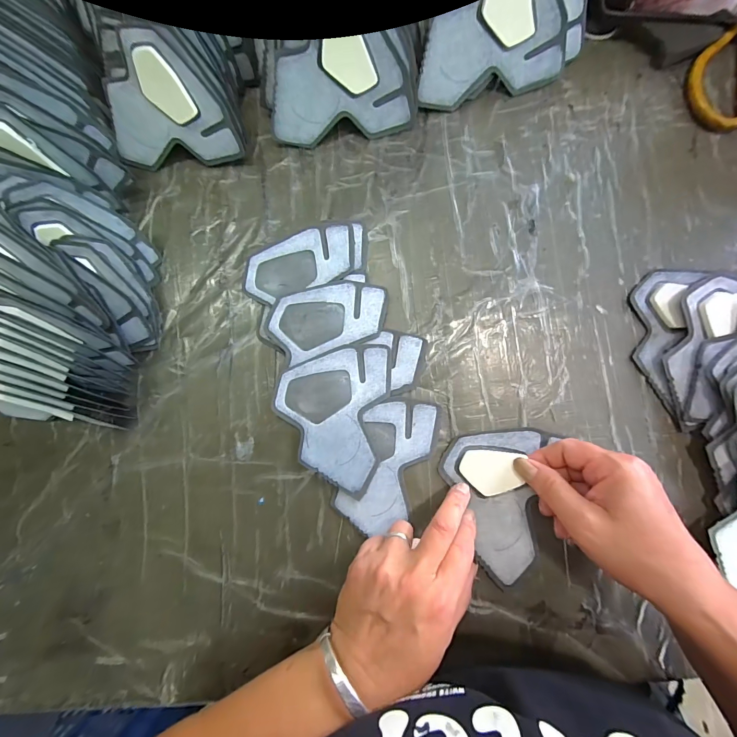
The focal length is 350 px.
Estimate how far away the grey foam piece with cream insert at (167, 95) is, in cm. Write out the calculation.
Opposite edges: (155, 23), (155, 168)
Physical size ≈ 12.9 cm
Size in pixels = 168 − 23 = 145 px
Distance = focal length × physical size ÷ size in pixels = 350 × 12.9 ÷ 145 = 31.1 cm
